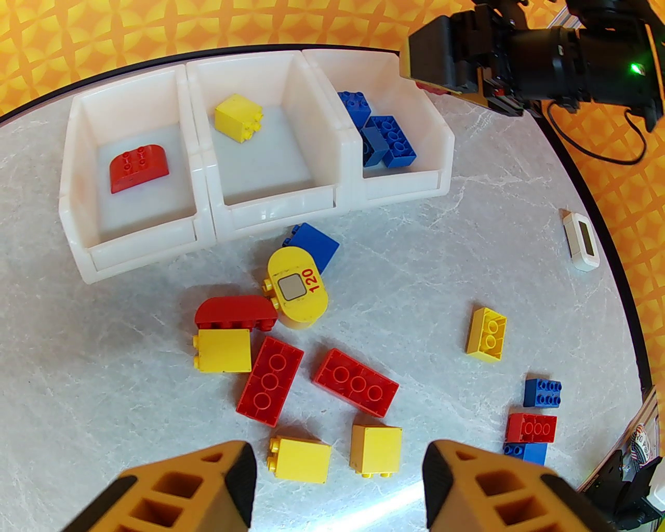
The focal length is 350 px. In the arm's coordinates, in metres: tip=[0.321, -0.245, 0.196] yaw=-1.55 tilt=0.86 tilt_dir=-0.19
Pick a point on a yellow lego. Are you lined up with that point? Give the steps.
Yellow lego: at (239, 117)
Where the gripper would land if it went straight down: (259, 417)
Offset right in the picture ≈ -0.041 m
Offset up in the picture ≈ 0.271 m
Picture right, in the arm's axes = (cos(yaw), sin(yaw)) = (cos(-1.55), sin(-1.55)) = (0.021, -1.000)
Picture up, in the arm's axes = (-sin(yaw), cos(yaw)) = (1.000, 0.021)
Move = offset right * picture right + offset up * picture up = -0.041 * (0.021, -1.000) + 0.271 * (1.000, 0.021) = (0.270, 0.047) m
Goal = tip + move = (0.321, -0.245) + (0.270, 0.047) = (0.591, -0.198) m
Length of the move = sqrt(0.270^2 + 0.047^2) = 0.274 m
Lined up (within 0.02 m)? 0.274 >= 0.02, so no
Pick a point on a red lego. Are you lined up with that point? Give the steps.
Red lego: at (137, 167)
Where the gripper would land if it went straight down: (259, 417)
Offset right in the picture ≈ -0.134 m
Offset up in the picture ≈ 0.211 m
Picture right, in the arm's axes = (cos(yaw), sin(yaw)) = (cos(-1.55), sin(-1.55)) = (0.021, -1.000)
Picture up, in the arm's axes = (-sin(yaw), cos(yaw)) = (1.000, 0.021)
Move = offset right * picture right + offset up * picture up = -0.134 * (0.021, -1.000) + 0.211 * (1.000, 0.021) = (0.208, 0.138) m
Goal = tip + move = (0.321, -0.245) + (0.208, 0.138) = (0.529, -0.107) m
Length of the move = sqrt(0.208^2 + 0.138^2) = 0.250 m
Lined up (within 0.02 m)? 0.250 >= 0.02, so no
